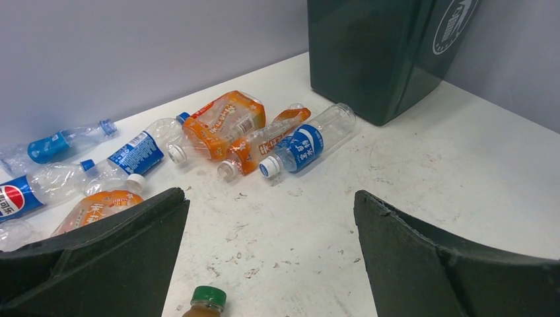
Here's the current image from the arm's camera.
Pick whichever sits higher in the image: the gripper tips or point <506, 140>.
point <506, 140>
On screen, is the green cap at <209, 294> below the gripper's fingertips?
yes
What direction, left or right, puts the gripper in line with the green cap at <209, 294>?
left
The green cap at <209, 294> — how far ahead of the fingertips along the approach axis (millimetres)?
8
